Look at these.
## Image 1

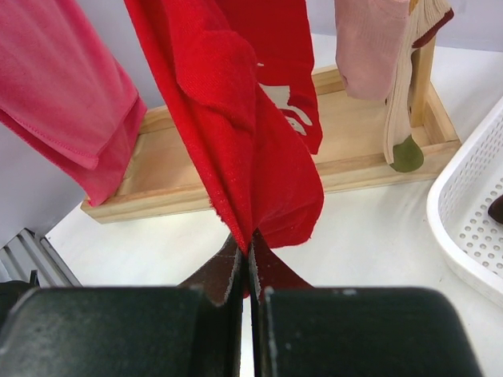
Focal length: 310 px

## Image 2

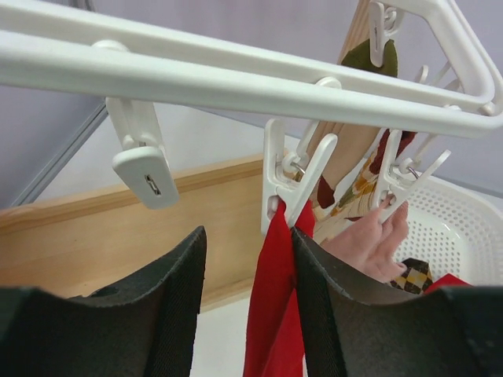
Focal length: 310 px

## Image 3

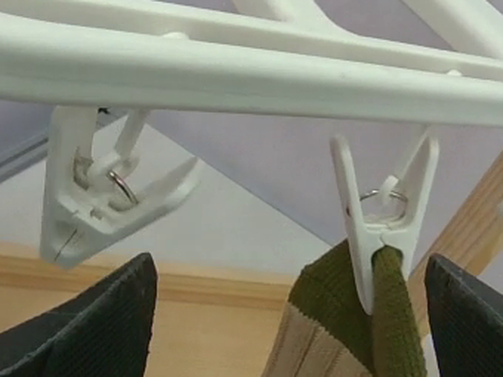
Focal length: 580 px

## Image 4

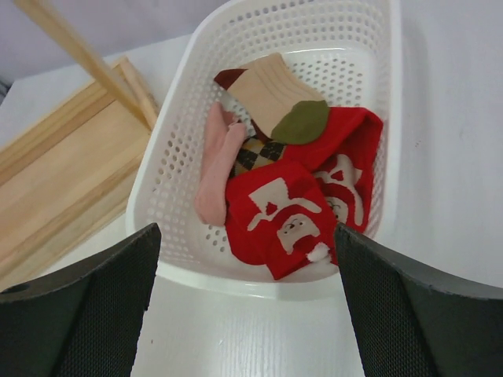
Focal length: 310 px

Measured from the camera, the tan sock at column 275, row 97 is 14.4 in away.
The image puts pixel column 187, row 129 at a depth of 14.5 in.
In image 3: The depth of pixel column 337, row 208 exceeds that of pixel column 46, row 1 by 26.5 in.
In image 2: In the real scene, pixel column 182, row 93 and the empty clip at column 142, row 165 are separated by 1.4 in, point to point.
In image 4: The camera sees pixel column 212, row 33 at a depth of 15.6 in.
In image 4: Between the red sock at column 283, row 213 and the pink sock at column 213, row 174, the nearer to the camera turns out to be the red sock.
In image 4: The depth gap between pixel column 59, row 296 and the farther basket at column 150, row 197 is 9.6 in.
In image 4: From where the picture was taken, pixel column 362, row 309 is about 4.5 in away.
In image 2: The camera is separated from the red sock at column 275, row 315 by 5.2 in.
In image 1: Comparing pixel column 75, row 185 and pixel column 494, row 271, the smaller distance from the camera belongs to pixel column 494, row 271.
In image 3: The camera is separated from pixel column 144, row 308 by 5.3 in.
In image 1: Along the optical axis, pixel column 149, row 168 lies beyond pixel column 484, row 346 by 12.1 in.
